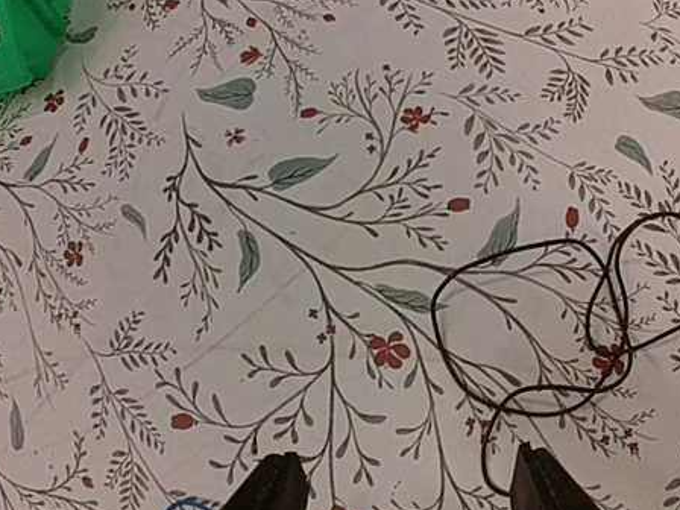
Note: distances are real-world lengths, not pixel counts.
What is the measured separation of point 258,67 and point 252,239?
0.308 ft

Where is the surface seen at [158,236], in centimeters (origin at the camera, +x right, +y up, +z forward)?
(-8.6, 0.8, 23.6)

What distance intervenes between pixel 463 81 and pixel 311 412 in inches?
6.55

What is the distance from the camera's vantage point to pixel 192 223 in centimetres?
23.5

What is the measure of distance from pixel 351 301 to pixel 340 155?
6.7cm

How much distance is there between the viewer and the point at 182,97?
10.13 inches

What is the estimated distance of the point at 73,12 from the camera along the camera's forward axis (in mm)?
297

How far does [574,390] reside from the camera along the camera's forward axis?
18.7 centimetres

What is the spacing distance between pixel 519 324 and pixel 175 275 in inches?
5.96

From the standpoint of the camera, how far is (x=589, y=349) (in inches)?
7.51

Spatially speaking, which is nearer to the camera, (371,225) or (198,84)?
(371,225)

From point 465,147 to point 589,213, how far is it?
0.063 metres

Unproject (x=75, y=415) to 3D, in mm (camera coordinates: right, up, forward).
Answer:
(-126, -77, 217)

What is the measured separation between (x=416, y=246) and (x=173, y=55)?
0.175 m

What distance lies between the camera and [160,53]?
270mm

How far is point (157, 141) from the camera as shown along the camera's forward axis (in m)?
0.252

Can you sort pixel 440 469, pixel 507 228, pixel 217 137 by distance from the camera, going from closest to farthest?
pixel 440 469, pixel 507 228, pixel 217 137

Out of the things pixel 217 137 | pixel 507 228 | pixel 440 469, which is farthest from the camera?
pixel 217 137

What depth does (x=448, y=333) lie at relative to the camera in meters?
0.203

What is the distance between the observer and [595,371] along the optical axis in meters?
0.188

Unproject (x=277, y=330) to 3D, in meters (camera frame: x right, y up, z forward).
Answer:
(-0.026, -0.031, 0.214)

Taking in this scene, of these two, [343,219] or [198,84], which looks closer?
[343,219]

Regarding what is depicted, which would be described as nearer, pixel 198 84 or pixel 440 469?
pixel 440 469
